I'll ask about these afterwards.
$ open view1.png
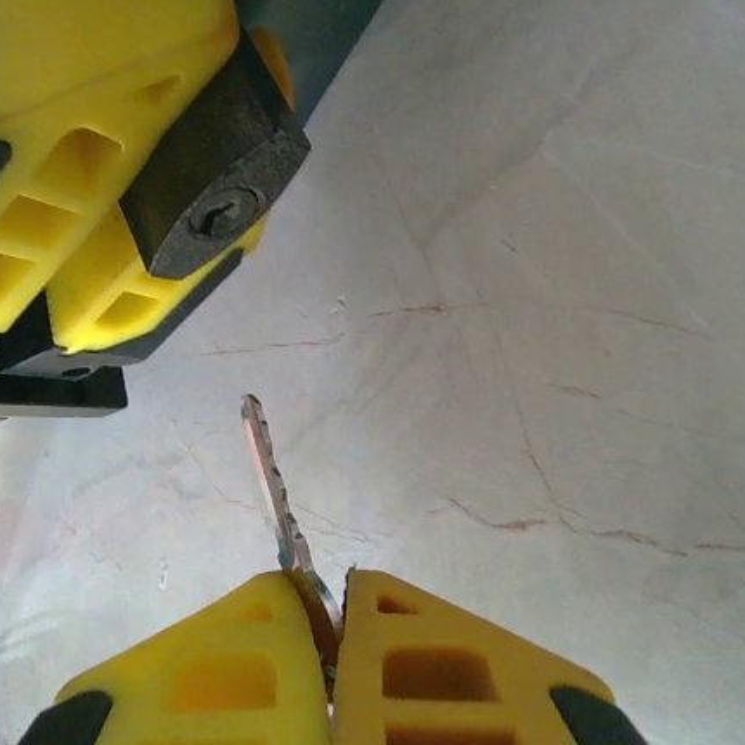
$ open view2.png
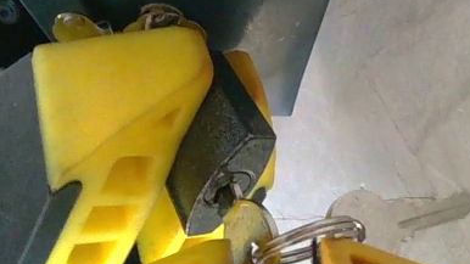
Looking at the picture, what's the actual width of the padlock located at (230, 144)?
18 millimeters

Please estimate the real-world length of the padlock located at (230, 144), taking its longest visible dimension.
34 millimeters

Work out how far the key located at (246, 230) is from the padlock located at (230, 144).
18 millimeters

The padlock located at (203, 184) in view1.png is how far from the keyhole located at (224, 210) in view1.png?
7 millimeters

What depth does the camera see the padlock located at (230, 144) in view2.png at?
94 millimeters

